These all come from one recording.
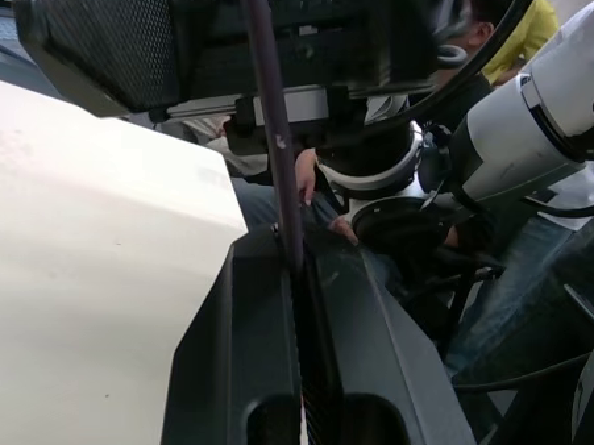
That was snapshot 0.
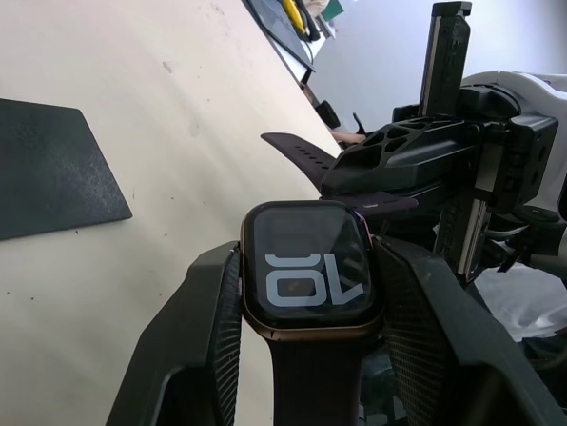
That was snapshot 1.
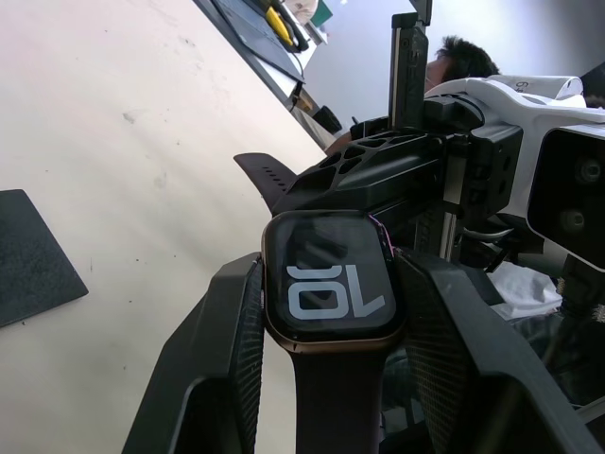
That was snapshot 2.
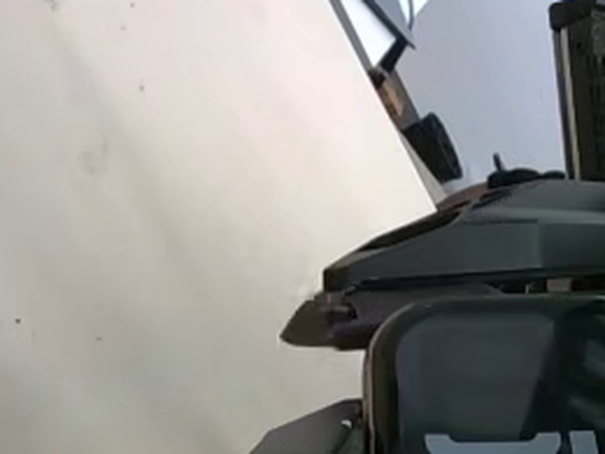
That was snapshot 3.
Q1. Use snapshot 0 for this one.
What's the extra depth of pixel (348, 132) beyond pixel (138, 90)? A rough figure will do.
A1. 36 mm

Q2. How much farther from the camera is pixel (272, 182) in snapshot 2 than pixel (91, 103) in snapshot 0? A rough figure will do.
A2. 36 mm

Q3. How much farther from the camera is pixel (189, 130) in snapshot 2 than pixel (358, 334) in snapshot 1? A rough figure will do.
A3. 236 mm

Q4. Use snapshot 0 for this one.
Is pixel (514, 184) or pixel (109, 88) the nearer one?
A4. pixel (109, 88)

